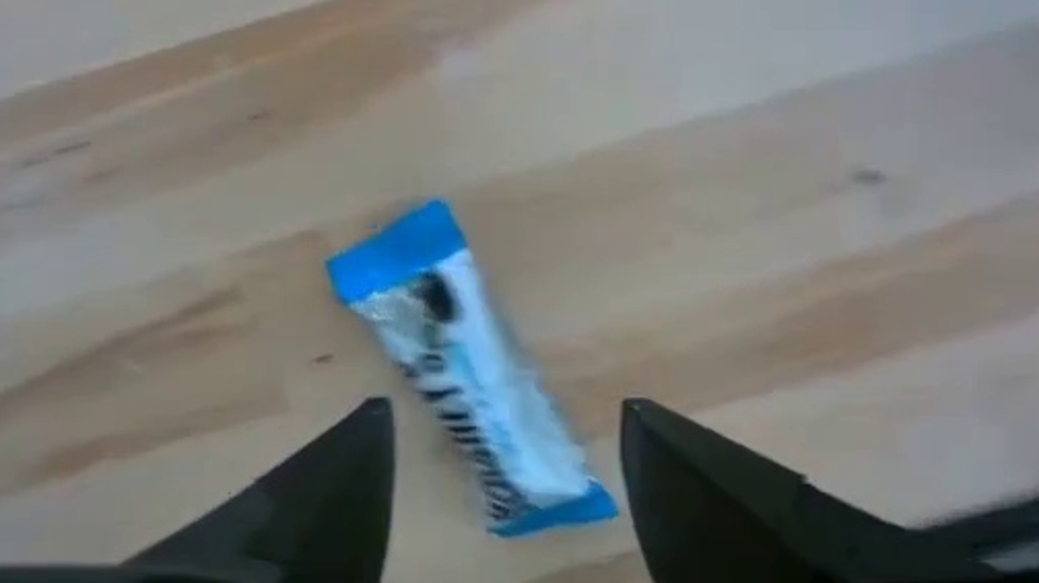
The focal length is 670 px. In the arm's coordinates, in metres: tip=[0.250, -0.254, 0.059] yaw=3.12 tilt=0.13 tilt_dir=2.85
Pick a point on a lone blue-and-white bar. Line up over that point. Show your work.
Lone blue-and-white bar: at (475, 396)
Spot straight below the gripper: (467, 314)
Error right in the picture ≈ 0.001 m
Error up in the picture ≈ -0.020 m
Picture right, in the arm's axes = (cos(yaw), sin(yaw)) = (cos(3.12), sin(3.12)) = (-1.000, 0.022)
Picture up, in the arm's axes = (-sin(yaw), cos(yaw)) = (-0.022, -1.000)
Move = error right × picture right + error up × picture up = 0.001 × (-1.000, 0.022) + (-0.020) × (-0.022, -1.000) = (-0.001, 0.020) m
Target = tip + move = (0.250, -0.254) + (-0.001, 0.020) = (0.249, -0.234) m
Distance to move = √((-0.001)² + 0.020²) = 0.02002 m
Lined up before moving (within 0.02 m)? 0.02002 ≥ 0.02, so no
